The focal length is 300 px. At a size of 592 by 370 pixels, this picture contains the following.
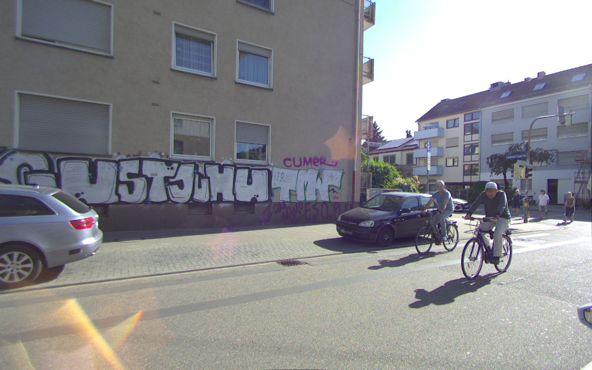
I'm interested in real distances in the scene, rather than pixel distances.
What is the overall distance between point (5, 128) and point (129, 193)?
3.18m

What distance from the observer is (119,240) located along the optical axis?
7.52 meters

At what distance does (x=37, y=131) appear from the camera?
802 cm

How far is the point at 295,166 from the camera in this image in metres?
12.0

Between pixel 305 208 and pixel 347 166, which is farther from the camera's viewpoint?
pixel 347 166

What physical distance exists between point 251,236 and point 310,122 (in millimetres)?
5580

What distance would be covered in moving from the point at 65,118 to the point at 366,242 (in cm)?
898

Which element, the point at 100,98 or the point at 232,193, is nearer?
the point at 100,98

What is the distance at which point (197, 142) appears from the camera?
10292mm

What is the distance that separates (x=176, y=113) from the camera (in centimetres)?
979

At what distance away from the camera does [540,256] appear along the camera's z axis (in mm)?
7063

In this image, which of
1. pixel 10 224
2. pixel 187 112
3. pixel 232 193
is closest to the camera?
pixel 10 224

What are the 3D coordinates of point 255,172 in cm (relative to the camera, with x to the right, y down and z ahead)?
(-155, -53, 1111)

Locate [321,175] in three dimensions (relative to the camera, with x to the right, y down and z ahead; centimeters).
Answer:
(95, -47, 1258)

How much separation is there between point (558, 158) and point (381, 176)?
1189 inches

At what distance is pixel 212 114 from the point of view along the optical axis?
10.3 meters

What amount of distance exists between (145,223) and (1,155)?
371cm

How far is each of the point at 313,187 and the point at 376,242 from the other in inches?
178

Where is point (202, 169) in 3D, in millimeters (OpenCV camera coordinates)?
(-3212, -570, 10171)

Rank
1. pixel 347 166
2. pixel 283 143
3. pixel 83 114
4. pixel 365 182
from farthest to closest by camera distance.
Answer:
1. pixel 365 182
2. pixel 347 166
3. pixel 283 143
4. pixel 83 114

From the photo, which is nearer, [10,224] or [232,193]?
[10,224]

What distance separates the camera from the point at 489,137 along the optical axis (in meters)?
39.9

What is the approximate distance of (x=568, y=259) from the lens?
6.78m
